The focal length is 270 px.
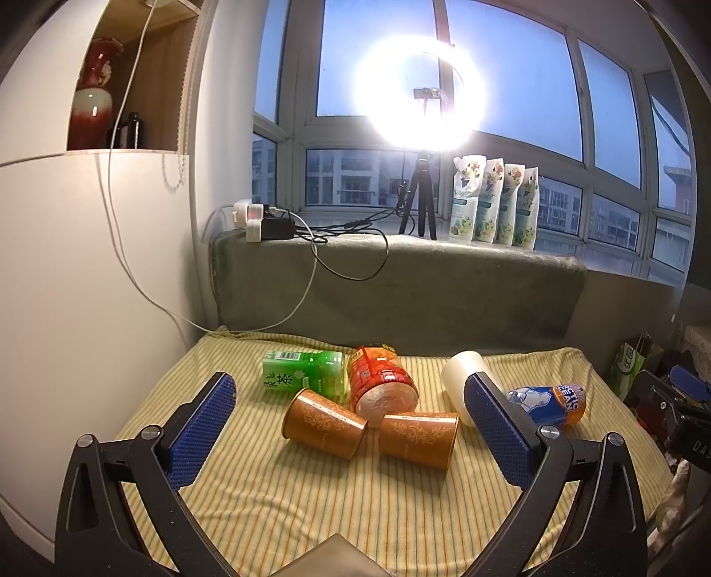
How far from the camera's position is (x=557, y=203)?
3.482 ft

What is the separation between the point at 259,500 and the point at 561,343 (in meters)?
0.67

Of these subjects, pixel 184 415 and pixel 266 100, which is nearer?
pixel 184 415

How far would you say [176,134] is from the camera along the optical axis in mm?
387

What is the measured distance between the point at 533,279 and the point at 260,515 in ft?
1.91

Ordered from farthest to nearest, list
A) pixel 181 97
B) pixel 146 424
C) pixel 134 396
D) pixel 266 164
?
pixel 266 164
pixel 181 97
pixel 134 396
pixel 146 424

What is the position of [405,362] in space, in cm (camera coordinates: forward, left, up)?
(45.1, -9.3, -11.6)

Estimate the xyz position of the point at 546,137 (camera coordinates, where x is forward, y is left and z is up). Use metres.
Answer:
(0.942, -0.994, 0.798)

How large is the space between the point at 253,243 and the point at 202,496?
1.409 feet

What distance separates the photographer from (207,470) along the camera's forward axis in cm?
22.9

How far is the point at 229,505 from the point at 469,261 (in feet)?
1.69

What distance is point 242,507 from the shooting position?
0.19 m

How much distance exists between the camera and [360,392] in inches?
11.81

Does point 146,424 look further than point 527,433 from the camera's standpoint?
Yes

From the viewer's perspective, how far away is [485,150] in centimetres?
101.2

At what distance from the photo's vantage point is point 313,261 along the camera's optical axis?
1.587 feet

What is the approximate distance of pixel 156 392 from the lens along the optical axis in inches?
13.03
